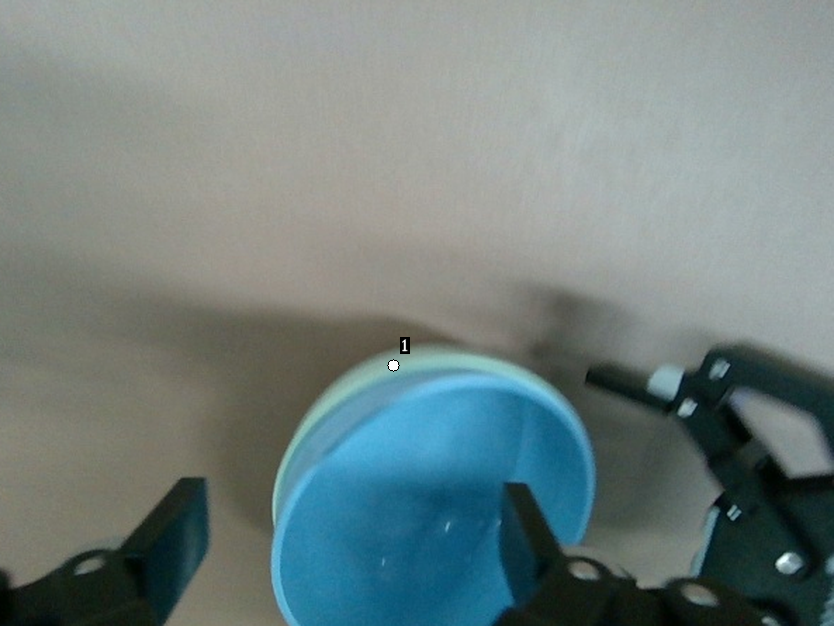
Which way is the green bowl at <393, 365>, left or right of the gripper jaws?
right
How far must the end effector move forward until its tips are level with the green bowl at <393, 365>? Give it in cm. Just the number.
5.1
